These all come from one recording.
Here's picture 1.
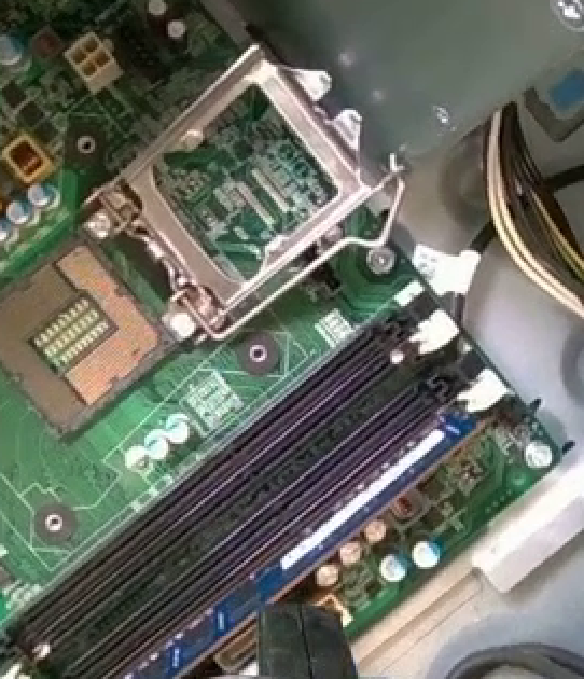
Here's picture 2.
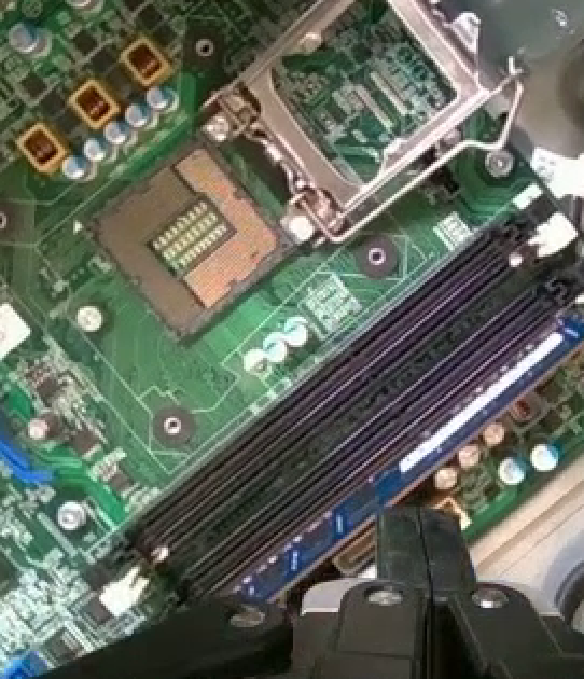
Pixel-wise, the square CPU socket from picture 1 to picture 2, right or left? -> right
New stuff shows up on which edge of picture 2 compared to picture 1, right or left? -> left
